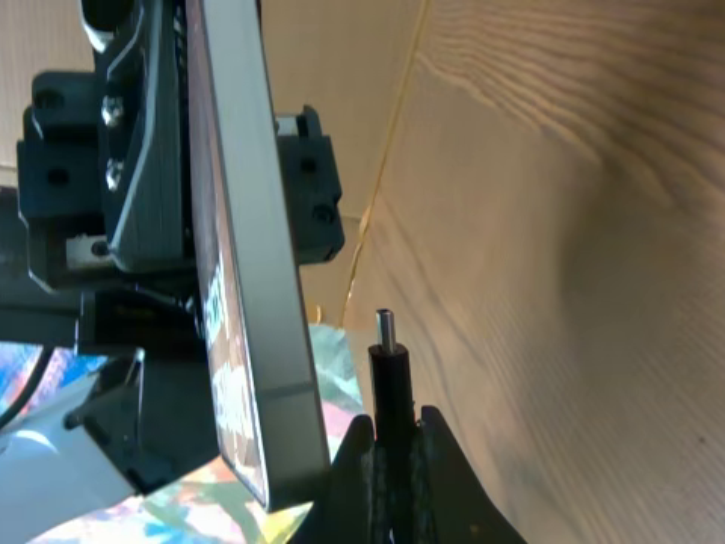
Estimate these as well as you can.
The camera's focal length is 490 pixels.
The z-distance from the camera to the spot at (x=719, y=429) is 8 inches.
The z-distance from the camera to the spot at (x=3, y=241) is 8 inches.
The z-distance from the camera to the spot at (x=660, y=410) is 9 inches.
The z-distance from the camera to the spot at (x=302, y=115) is 7 inches.
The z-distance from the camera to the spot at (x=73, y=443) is 9 inches.
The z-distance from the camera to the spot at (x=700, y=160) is 9 inches.
